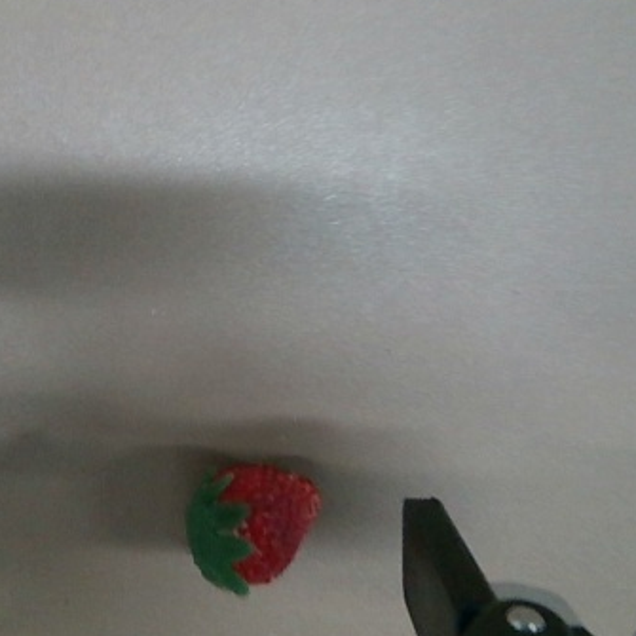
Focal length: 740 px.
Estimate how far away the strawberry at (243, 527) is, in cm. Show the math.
True size ~ 3.2 cm
Endpoints: (216, 583), (274, 467)
Size in the image = sqrt((274 - 216)**2 + (583 - 467)**2) = 130 px
Depth = focal length * true size / size in the image = 740 * 3.2 / 130 = 18.2 cm
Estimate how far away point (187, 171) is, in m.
0.200
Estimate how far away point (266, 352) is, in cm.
20.4
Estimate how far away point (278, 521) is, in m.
0.188
